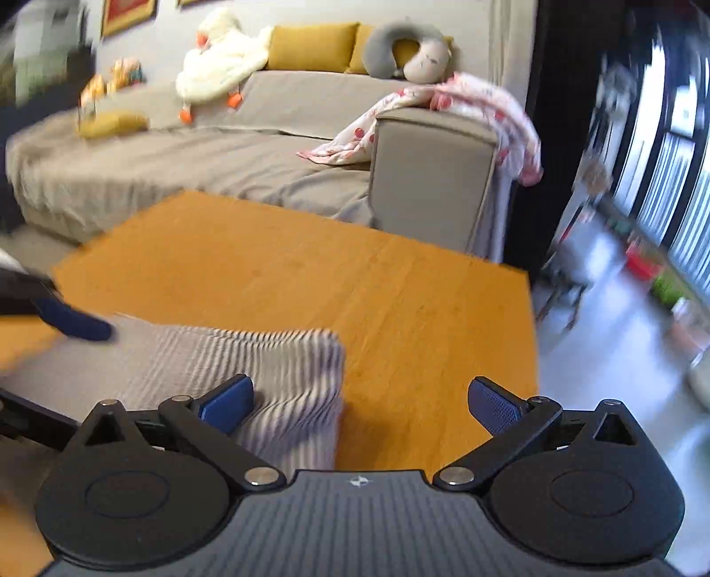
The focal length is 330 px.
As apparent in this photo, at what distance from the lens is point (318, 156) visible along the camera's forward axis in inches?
33.88

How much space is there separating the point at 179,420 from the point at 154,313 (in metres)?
0.226

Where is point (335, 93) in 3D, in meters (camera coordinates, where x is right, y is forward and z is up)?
(-0.093, 1.093, 0.808)

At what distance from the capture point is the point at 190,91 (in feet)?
3.709

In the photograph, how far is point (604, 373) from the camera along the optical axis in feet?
3.282

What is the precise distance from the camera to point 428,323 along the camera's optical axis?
289 millimetres

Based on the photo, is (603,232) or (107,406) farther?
(603,232)

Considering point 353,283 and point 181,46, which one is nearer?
point 353,283

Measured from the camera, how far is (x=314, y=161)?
0.846 m

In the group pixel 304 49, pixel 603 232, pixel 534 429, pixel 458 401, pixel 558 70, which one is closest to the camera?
pixel 534 429

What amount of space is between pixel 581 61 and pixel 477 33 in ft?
1.620

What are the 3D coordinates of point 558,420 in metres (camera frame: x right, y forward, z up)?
(0.056, 0.077, -0.033)

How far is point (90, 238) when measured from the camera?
40.68 inches

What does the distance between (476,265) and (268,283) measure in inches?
9.49

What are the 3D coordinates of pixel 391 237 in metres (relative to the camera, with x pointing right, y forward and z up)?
(0.040, 0.407, 0.082)

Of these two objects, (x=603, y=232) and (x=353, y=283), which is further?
(x=603, y=232)

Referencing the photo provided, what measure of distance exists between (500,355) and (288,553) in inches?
10.45

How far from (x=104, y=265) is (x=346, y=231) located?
0.303 metres

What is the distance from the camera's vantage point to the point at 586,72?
2.216 ft

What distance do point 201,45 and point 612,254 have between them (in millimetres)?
2973

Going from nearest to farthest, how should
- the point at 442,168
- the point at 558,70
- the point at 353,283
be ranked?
the point at 353,283 < the point at 442,168 < the point at 558,70

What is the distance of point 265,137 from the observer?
1059 millimetres

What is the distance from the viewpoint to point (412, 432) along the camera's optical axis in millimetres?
203
